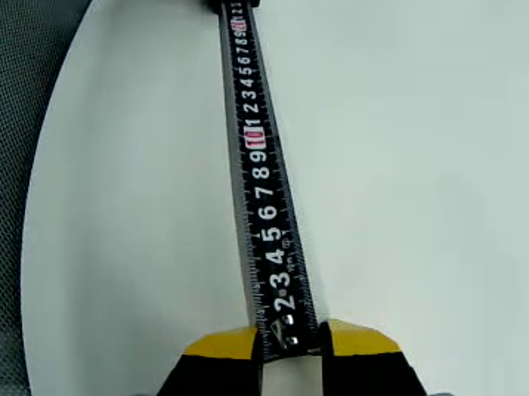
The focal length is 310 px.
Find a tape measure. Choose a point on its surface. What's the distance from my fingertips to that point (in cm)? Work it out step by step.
Where the fingertips would meet: at (291, 322), depth ≈ 12.5 cm
Tape measure: at (268, 235), depth ≈ 13.7 cm
Forward = object depth - fingertip depth = 13.7 - 12.5 = 1.2 cm
Right of the fingertips ≈ -1.0 cm
Down from the fingertips ≈ -3.7 cm
Total distance = sqrt(forward^2 + right^2 + down^2) = sqrt(1.2^2 + (-1.0)^2 + (-3.7)^2) = 4.0 cm
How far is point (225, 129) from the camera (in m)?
0.171
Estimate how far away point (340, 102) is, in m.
0.176
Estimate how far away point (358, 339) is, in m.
0.087
